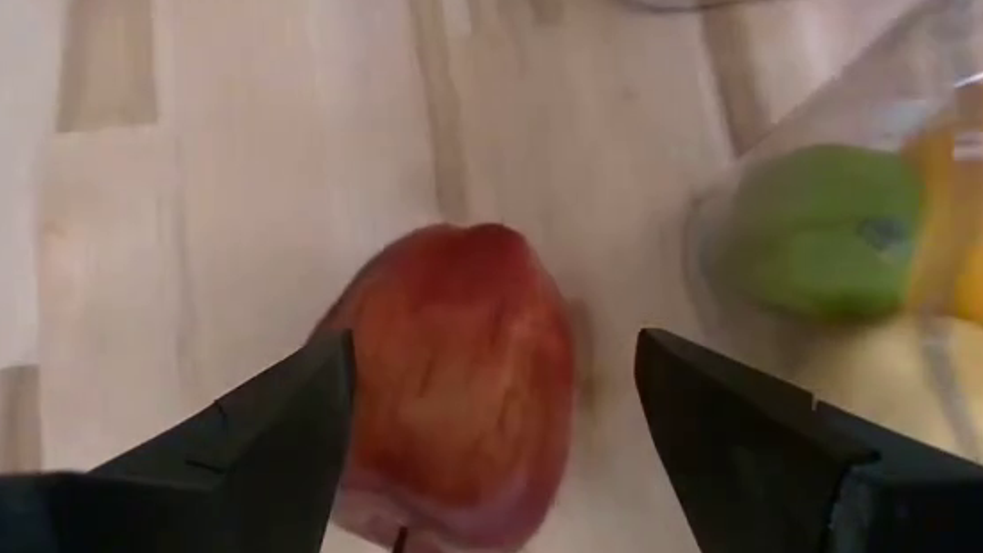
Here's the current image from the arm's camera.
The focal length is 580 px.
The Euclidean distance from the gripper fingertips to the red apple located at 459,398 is 13 mm.
